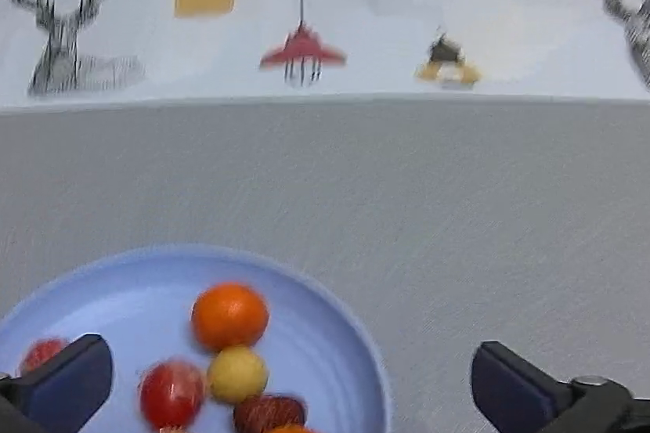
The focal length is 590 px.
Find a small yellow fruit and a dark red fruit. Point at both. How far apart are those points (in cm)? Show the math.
Small yellow fruit: at (236, 373), depth ≈ 25.6 cm
Dark red fruit: at (268, 414), depth ≈ 23.9 cm
Gap in the image plane ≈ 2.0 cm
Depth gap = 25.6 − 23.9 = 1.7 cm
Total distance = √(gap in the image plane² + depth gap²) = √(2.0² + 1.7²) = 2.6 cm
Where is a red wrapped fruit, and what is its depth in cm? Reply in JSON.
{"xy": [173, 392], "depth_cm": 24.2}
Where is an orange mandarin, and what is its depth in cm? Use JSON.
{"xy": [230, 315], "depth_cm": 27.5}
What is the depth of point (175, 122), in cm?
48.9
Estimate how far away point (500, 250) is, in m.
0.35
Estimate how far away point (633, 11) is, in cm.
54.8
